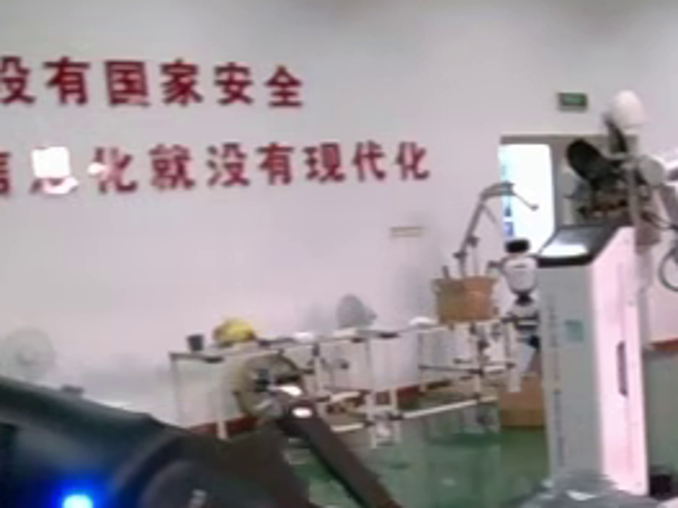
Measured from the camera, point (24, 439) is 0.33 metres away.
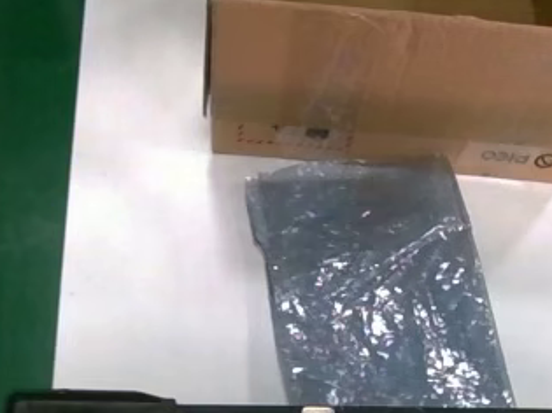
Measured from the camera, point (118, 401) is 0.31 metres away.
